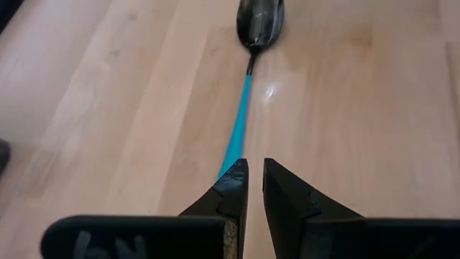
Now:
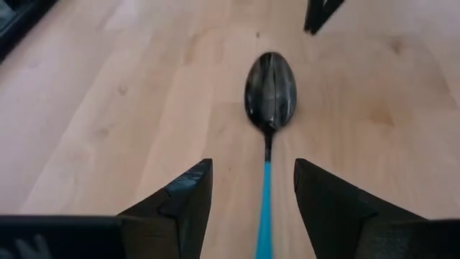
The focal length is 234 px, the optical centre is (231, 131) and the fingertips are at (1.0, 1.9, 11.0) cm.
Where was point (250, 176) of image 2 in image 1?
[233, 89]
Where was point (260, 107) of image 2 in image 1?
[249, 27]
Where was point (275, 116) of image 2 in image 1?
[261, 34]
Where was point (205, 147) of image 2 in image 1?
[199, 68]
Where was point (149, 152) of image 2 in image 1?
[153, 70]
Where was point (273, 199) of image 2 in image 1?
[249, 107]
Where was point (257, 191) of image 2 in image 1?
[237, 100]
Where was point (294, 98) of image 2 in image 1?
[281, 19]
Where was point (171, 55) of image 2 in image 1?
out of view
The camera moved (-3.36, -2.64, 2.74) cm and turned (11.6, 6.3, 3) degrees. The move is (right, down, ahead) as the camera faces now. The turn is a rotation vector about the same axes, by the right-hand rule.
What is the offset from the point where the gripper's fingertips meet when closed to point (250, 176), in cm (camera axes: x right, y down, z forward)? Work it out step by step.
In image 1: (233, 89)
Lens distortion: small
With the camera's turn undone = (233, 89) rotated by (-11.6, -6.3, -3) degrees = (206, 137)
Parallax in x = 206 - 250 = -44 px
Pixels from centre = 206 - 231 = -25 px
Depth = (focal length · move right - pixels from centre · move ahead) / parallax = (234 · (-3.36) - (-25) · 2.74) / (-44) = (-786.24 - (-68.5)) / (-44) = -717.74 / (-44) = 16.3 cm
Right of the camera = (x - centre x) · depth / focal length = (250 - 231) · 16.3 / 234 = 1.3 cm
Down from the camera = (y - centre y) · depth / focal length = (176 - 131) · 16.3 / 234 = 3.1 cm
From the fingertips = (right, down, depth) - fingertips = (1.3, 3.1, 16.3) - (1.0, 1.9, 11.0) = (0.3, 1.2, 5.3) cm
Would the fingertips close on that exact spot? no
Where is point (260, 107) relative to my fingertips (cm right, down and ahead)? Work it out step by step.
In image 1: (249, 27)
Lens distortion: small
With the camera's turn undone = (249, 27) rotated by (-11.6, -6.3, -3) degrees = (219, 80)
Parallax in x = 219 - 260 = -41 px
Pixels from centre = 219 - 231 = -12 px
Depth = (focal length · move right - pixels from centre · move ahead) / parallax = (234 · (-3.36) - (-12) · 2.74) / (-41) = (-786.24 - (-32.88)) / (-41) = -753.36 / (-41) = 18.4 cm
Right of the camera = (x - centre x) · depth / focal length = (260 - 231) · 18.4 / 234 = 2.3 cm
Down from the camera = (y - centre y) · depth / focal length = (107 - 131) · 18.4 / 234 = -1.9 cm
From the fingertips = (right, down, depth) - fingertips = (2.3, -1.9, 18.4) - (1.0, 1.9, 11.0) = (1.3, -3.8, 7.4) cm
Would the fingertips close on that exact spot? no
